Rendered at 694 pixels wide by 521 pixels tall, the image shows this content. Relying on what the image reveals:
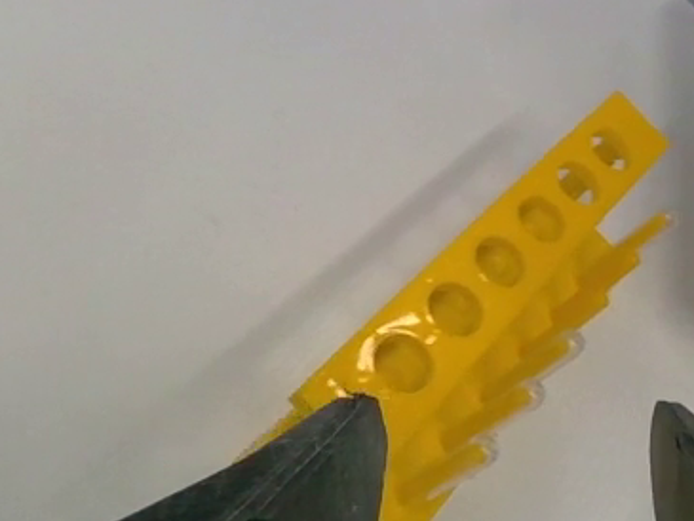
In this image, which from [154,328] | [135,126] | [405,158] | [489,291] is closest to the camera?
[489,291]

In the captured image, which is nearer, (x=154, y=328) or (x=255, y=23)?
(x=154, y=328)

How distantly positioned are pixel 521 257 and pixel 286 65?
7.48 inches

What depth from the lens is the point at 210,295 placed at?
38.1cm

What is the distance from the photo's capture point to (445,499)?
1.200ft

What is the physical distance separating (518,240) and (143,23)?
22.2 centimetres

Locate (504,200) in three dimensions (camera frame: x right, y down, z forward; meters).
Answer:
(0.065, -0.025, 0.338)

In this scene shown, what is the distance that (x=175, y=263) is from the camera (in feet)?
1.261

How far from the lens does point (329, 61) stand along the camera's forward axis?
46.6 cm

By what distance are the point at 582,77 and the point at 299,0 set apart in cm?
18.6

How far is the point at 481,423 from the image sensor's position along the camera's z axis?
32.9 centimetres

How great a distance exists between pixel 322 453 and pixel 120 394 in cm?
25.2

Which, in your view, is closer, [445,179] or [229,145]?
[229,145]

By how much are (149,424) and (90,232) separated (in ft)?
0.286

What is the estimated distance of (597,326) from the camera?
17.33 inches

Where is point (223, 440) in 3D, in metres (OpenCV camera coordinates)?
(-0.049, 0.074, 0.353)

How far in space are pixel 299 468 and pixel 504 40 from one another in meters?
0.459

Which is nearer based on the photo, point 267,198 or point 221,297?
point 221,297

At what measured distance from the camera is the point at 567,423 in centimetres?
40.5

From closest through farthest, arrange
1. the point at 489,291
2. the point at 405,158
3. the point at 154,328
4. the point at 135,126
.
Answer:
the point at 489,291 < the point at 154,328 < the point at 135,126 < the point at 405,158

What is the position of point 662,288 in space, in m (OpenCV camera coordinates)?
(0.187, 0.015, 0.468)

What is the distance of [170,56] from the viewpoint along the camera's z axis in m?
0.434

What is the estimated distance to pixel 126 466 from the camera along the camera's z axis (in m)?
0.338
